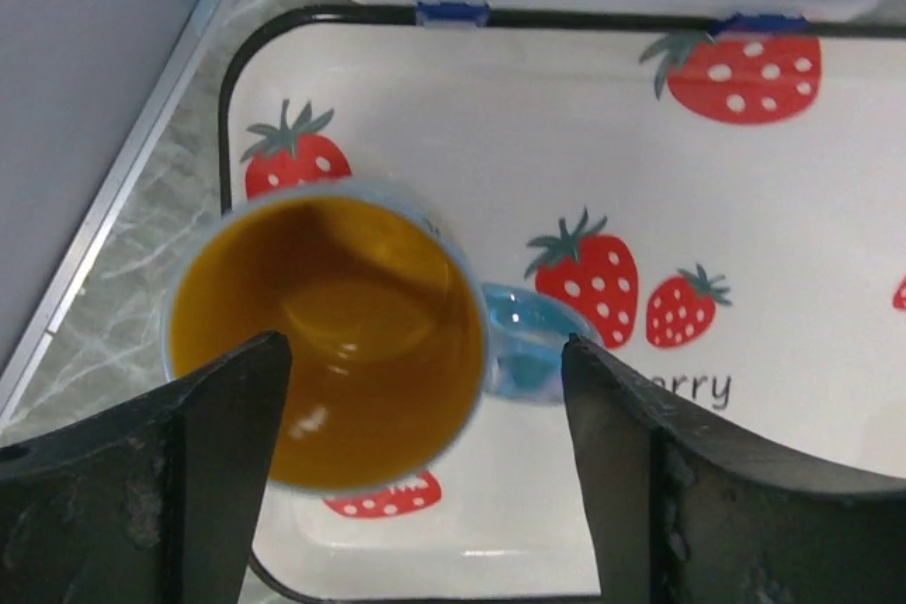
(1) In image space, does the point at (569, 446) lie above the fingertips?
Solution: no
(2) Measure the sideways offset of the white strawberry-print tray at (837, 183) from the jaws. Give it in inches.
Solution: right by 7.1 inches
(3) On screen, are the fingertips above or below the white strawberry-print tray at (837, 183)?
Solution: below
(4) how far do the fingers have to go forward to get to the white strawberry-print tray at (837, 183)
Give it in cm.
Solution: 12.4 centimetres
